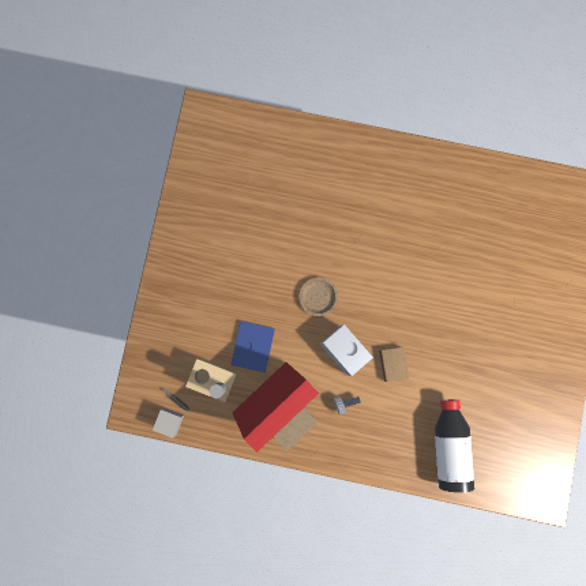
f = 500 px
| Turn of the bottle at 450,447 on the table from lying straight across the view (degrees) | 87 |
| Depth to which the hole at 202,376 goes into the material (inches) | 1 |
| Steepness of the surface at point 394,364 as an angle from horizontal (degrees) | 0 |
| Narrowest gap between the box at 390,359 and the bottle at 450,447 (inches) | 2 |
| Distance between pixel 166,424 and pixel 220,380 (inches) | 4 |
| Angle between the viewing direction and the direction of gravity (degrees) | 8 |
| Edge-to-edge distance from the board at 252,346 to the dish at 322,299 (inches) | 2 |
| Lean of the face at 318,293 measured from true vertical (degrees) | 89 |
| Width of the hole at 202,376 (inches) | 1 |
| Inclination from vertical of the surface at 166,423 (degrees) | 90 |
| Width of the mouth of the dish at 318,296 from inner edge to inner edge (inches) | 2 |
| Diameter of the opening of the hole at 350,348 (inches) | 1 |
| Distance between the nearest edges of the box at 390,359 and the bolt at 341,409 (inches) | 2 |
